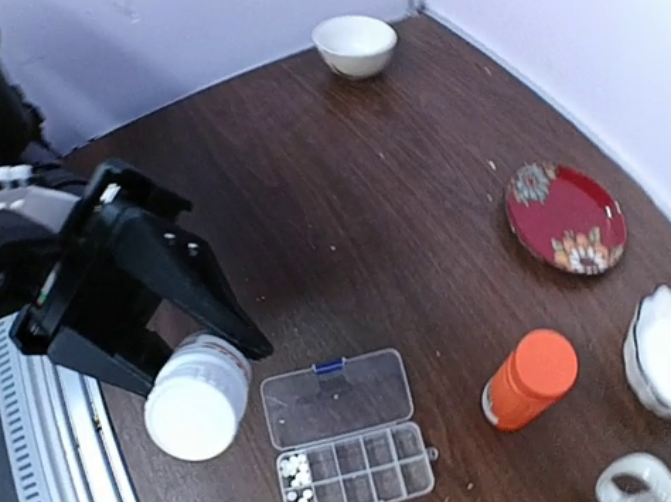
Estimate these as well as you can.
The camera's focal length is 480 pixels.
Operator: Claim one: the white bottle at pixel [194, 410] sits left of the orange bottle at pixel [537, 372]. Claim two: the white bottle at pixel [194, 410] sits right of the orange bottle at pixel [537, 372]. Which claim is true, the first claim or the second claim? Format: JSON
Robot: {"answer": "the first claim"}
Operator: Counting objects from the left edge of the photo, would the orange bottle at pixel [537, 372] be counted before the white bottle at pixel [194, 410]? Format: JSON
Robot: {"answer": "no"}
Operator: Suppose you skip the orange bottle at pixel [537, 372] except when it is farther from the camera than the white bottle at pixel [194, 410]. Do you skip the orange bottle at pixel [537, 372]? Format: JSON
Robot: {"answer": "no"}
